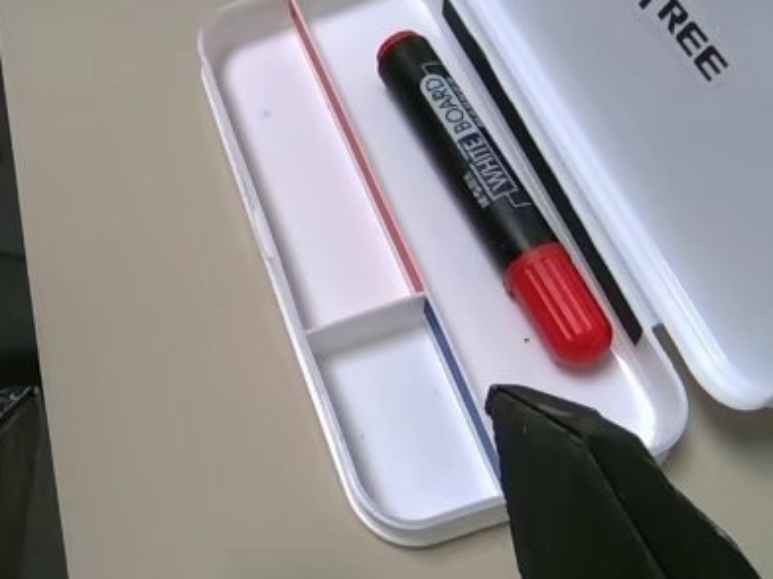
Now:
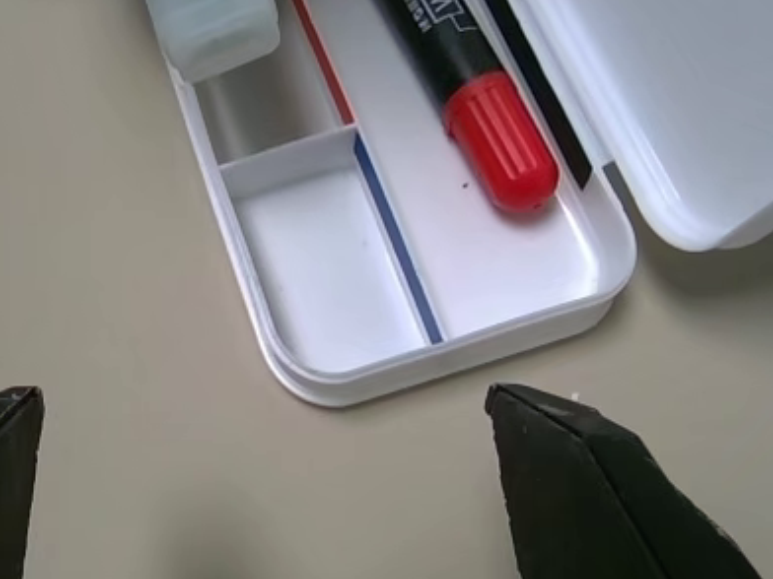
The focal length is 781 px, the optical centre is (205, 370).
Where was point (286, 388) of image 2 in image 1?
[369, 529]
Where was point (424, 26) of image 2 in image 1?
[483, 203]
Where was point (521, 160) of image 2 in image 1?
[576, 322]
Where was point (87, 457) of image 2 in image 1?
out of view
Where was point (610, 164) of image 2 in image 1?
[659, 326]
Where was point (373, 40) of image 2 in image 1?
[437, 211]
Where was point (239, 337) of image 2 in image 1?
[327, 483]
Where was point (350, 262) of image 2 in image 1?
[424, 415]
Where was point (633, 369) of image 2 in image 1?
hidden
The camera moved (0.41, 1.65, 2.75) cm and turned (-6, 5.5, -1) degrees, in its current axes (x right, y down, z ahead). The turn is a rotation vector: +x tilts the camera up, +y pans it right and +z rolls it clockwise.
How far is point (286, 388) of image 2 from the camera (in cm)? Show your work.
In image 1: (369, 529)
Lens distortion: small
With the camera's turn undone = (369, 529) rotated by (6, -5.5, 1) degrees = (288, 446)
Shift in y = 446 - 388 = 58 px
Pixels from centre = 446 - 370 = 76 px
Depth = (focal length * move down - pixels from centre * move ahead) / shift = (781 * 1.65 - 76 * 2.75) / 58 = (1288.65 - 209) / 58 = 1079.65 / 58 = 18.6 cm
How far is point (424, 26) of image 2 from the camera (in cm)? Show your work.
In image 1: (483, 203)
Lens distortion: small
With the camera's turn undone = (483, 203) rotated by (6, -5.5, 1) degrees = (411, 126)
Shift in y = 126 - 26 = 100 px
Pixels from centre = 126 - 370 = -244 px
Depth = (focal length * move down - pixels from centre * move ahead) / shift = (781 * 1.65 - (-244) * 2.75) / 100 = (1288.65 - (-671)) / 100 = 1959.65 / 100 = 19.6 cm
